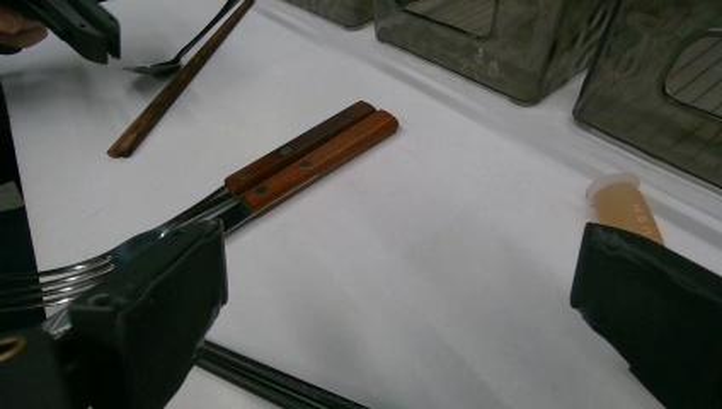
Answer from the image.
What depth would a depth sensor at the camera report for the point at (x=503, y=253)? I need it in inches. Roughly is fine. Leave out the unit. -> 6
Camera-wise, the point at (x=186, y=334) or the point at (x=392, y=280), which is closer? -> point at (x=186, y=334)
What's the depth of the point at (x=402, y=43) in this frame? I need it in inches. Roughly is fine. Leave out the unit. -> 11
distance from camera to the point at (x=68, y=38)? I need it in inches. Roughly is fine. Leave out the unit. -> 9
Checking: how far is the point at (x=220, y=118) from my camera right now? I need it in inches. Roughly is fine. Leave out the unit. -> 10
